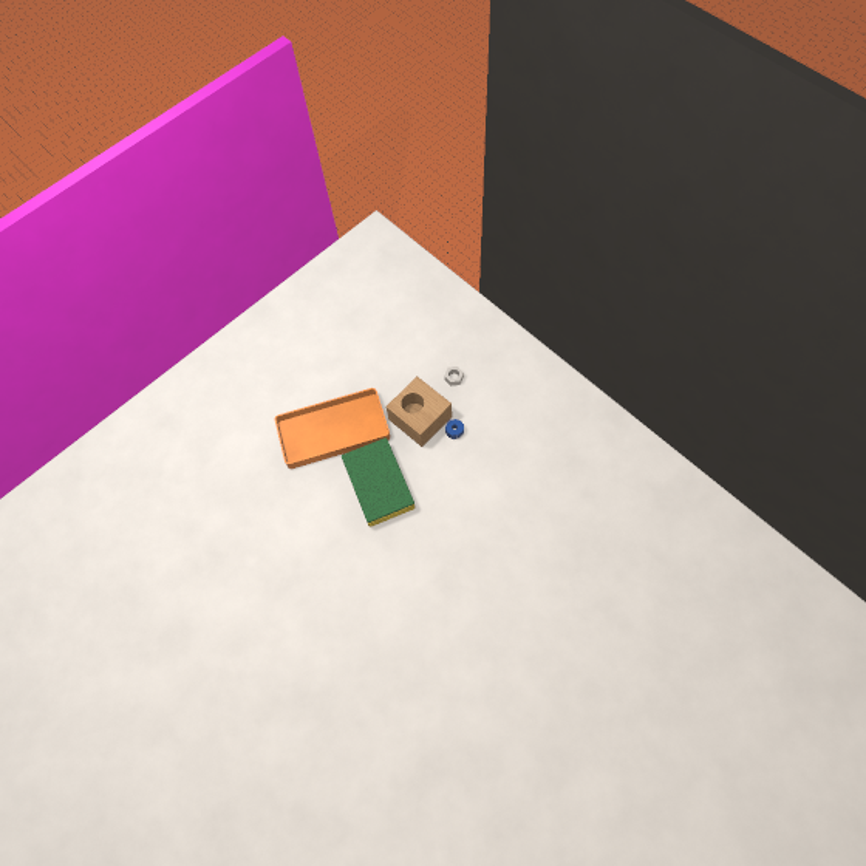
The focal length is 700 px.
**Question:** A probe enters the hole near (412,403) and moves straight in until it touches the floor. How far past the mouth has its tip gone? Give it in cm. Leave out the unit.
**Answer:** 3.4

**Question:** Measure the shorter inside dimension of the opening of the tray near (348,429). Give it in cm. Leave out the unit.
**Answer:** 7.8

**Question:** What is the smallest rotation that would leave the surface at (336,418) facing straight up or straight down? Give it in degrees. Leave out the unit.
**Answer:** 0

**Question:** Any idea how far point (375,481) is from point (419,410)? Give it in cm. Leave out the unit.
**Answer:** 13.3

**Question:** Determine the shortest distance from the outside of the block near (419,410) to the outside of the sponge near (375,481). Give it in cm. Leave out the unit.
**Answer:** 3.0

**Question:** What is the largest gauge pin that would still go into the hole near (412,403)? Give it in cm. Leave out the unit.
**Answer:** 3.3

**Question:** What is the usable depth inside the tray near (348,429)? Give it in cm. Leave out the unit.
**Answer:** 1.7

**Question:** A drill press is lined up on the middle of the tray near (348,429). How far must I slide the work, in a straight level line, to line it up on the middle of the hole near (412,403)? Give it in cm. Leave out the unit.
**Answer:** 12.2

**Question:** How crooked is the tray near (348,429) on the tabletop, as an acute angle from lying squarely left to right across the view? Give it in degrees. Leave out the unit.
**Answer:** 17

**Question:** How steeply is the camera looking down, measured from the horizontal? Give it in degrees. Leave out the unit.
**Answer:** 66

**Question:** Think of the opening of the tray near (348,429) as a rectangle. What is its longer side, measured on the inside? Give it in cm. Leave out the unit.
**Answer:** 15.2

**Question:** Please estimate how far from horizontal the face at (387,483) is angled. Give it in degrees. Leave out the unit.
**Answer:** 0

